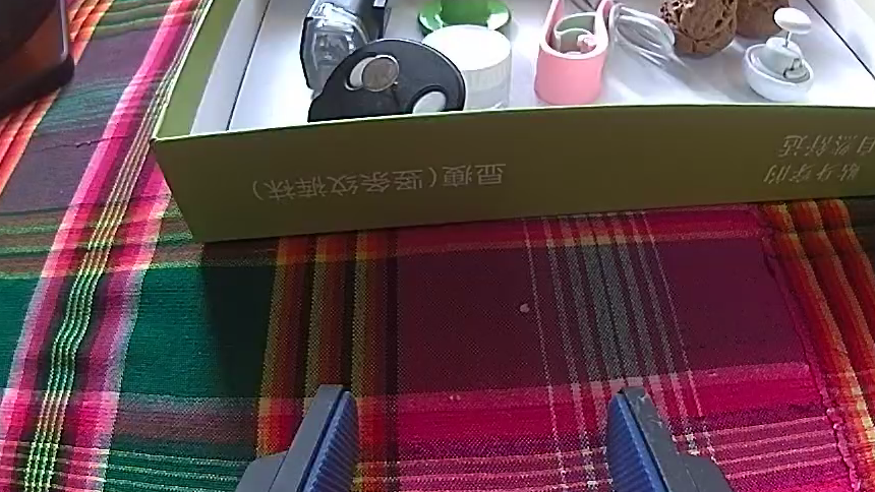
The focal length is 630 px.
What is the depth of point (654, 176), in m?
0.151
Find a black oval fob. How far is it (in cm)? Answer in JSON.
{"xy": [382, 78], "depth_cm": 16.1}
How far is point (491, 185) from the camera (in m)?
0.148
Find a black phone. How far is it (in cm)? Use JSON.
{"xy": [9, 56], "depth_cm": 21.1}
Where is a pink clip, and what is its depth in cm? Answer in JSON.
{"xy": [574, 42], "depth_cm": 19.3}
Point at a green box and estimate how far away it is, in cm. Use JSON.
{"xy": [733, 147], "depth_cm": 14.6}
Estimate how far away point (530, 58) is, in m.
0.205
